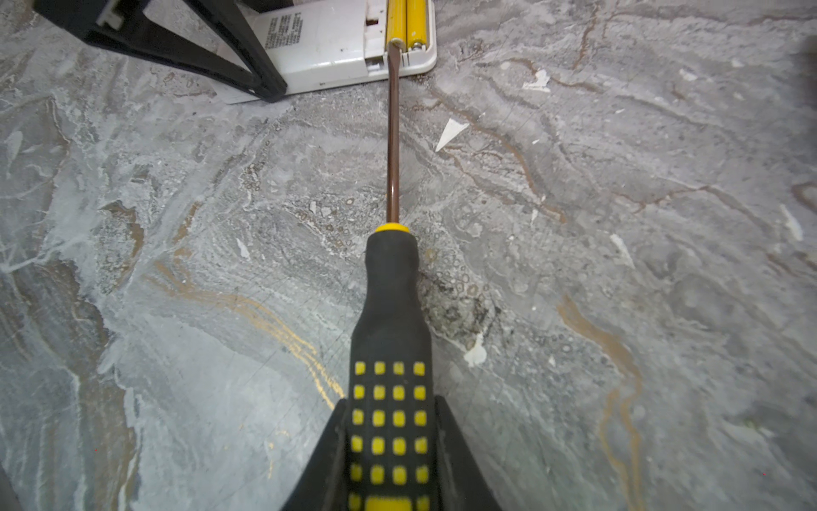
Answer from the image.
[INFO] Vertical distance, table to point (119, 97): 0 cm
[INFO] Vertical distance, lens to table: 11 cm
